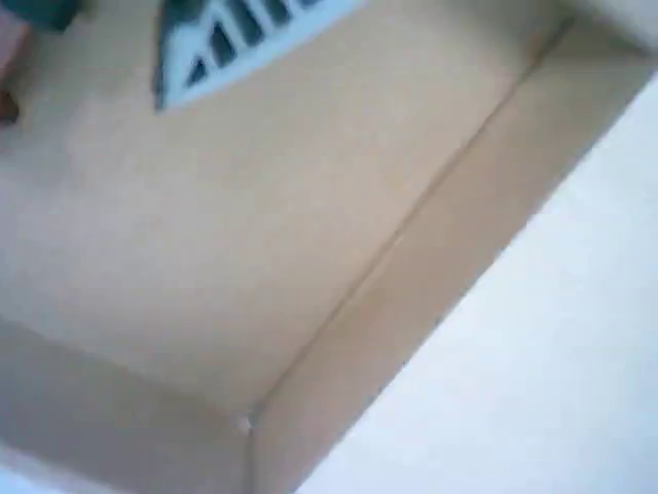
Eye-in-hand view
The distance from the camera to the point at (384, 110) is 4.9 inches.
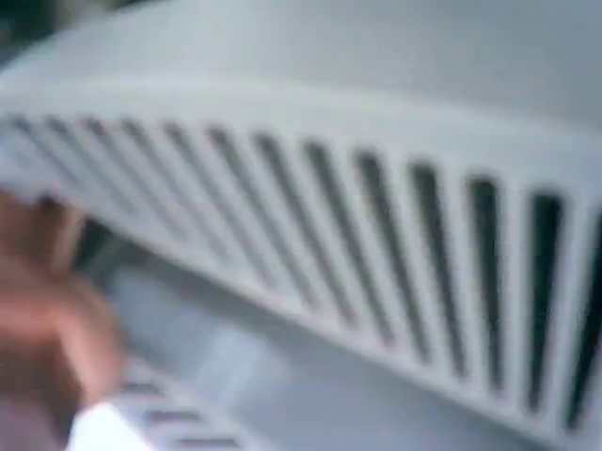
The distance from the camera to the point at (229, 333) is 6.6 inches.
